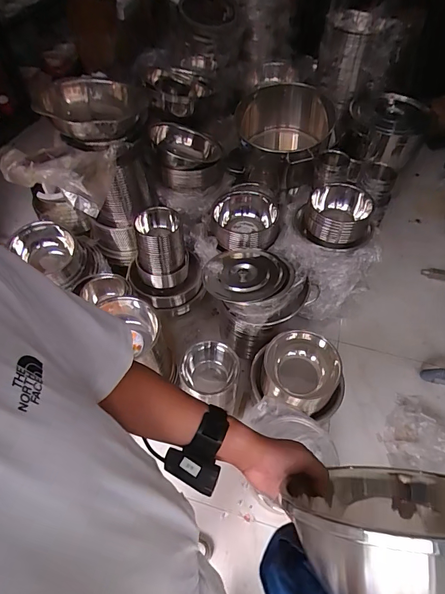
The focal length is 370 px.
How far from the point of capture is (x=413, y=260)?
1833 mm

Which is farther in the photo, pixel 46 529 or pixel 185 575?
pixel 185 575

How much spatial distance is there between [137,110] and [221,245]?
22.70 inches

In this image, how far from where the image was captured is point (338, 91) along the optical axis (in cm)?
199.9

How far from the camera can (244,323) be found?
1.255 m

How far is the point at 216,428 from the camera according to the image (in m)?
0.460

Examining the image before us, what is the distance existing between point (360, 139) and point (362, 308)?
0.935 m

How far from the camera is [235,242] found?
4.639 ft

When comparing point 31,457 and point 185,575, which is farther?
point 185,575

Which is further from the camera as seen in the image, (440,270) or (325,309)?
(440,270)

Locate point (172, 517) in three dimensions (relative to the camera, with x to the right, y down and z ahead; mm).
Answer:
(-52, 230, 384)

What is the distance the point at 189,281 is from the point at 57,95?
32.30 inches

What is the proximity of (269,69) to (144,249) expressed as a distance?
1.317 m

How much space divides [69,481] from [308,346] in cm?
104.0

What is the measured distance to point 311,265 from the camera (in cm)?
136.6

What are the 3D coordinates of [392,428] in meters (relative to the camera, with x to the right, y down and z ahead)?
(0.660, 0.510, 1.427)

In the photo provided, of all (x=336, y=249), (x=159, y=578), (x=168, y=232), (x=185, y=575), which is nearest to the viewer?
(x=159, y=578)

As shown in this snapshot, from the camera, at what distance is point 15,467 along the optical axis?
0.717 ft

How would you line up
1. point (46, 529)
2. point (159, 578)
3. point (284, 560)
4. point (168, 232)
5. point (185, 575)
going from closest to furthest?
point (46, 529), point (159, 578), point (185, 575), point (284, 560), point (168, 232)

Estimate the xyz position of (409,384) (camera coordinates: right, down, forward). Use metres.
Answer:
(0.801, 0.374, 1.571)

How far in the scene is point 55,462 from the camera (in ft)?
0.800

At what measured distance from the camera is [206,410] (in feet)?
1.556

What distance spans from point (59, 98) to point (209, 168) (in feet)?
2.010
